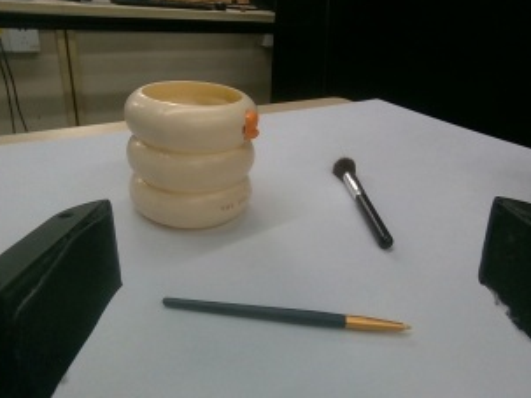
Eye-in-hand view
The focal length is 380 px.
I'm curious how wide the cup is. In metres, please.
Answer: around 0.096 m
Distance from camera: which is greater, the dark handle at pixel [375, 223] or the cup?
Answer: the dark handle
